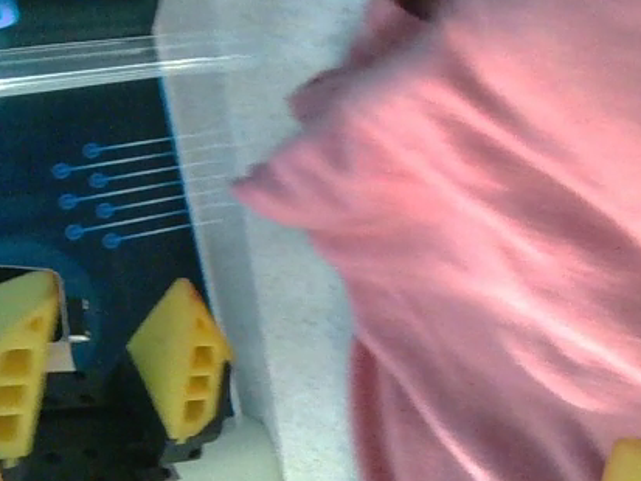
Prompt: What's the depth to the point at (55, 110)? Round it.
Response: 28 inches

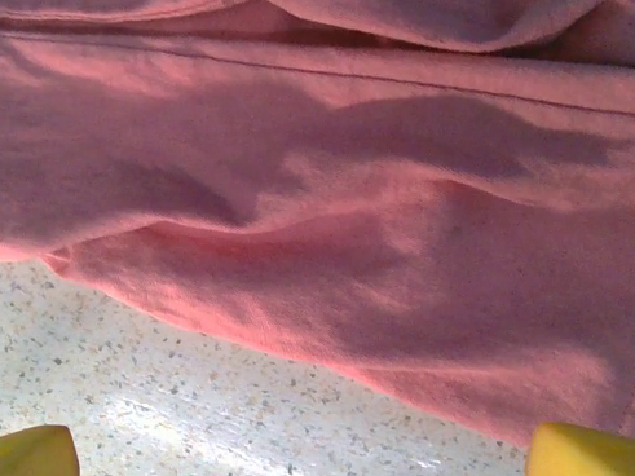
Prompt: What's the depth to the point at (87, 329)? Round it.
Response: 9 inches

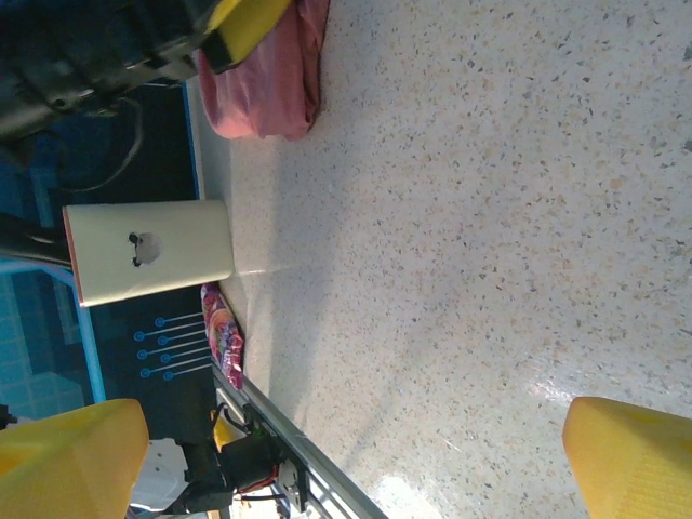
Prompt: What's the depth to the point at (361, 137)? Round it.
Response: 12 inches

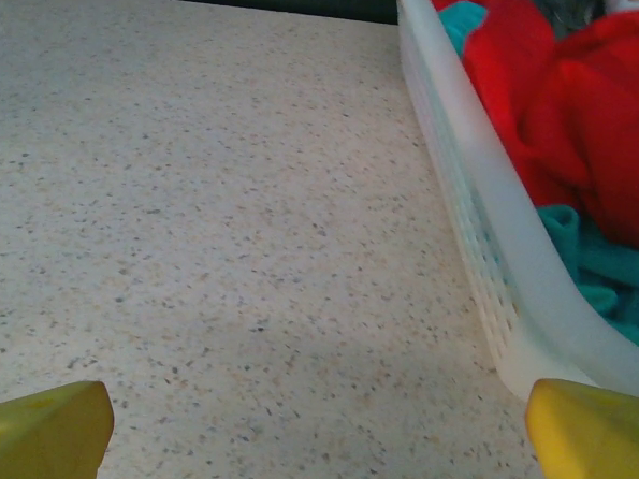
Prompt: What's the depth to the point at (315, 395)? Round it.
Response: 7 inches

